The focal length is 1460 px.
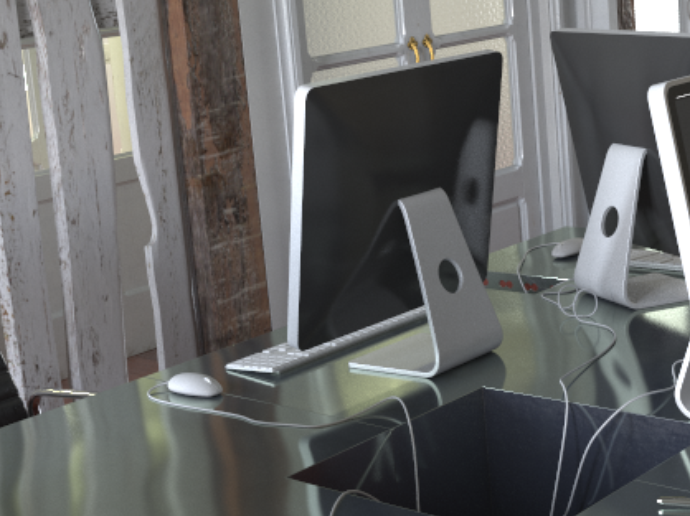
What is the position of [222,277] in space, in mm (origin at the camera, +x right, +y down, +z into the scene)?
(-297, 47, 3538)

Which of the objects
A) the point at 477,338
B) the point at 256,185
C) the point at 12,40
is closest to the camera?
the point at 477,338

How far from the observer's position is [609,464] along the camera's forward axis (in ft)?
6.92

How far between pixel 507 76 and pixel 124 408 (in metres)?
2.41

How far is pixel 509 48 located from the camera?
14.5ft

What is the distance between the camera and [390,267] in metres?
2.35

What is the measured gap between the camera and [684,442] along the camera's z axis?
2015 millimetres

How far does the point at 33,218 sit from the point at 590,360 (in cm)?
139

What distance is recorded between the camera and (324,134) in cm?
217

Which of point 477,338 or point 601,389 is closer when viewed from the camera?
point 601,389

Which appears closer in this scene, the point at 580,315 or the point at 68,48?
the point at 580,315

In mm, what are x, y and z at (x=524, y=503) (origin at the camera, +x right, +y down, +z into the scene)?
(273, 374, 2236)

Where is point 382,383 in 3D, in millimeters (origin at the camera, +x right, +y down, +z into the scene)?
(59, 197, 2305)

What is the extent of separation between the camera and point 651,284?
8.93 ft

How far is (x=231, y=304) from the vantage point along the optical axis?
3570mm

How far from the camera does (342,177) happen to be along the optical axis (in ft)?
7.26

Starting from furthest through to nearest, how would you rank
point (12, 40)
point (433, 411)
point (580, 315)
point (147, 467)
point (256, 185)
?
point (256, 185)
point (12, 40)
point (580, 315)
point (433, 411)
point (147, 467)

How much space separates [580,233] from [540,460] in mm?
1145

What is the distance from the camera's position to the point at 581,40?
270cm

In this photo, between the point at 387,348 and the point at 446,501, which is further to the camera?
the point at 387,348

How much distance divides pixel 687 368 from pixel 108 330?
1.68 meters

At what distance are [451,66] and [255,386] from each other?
0.61 meters

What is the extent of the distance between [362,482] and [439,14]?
2.35 metres
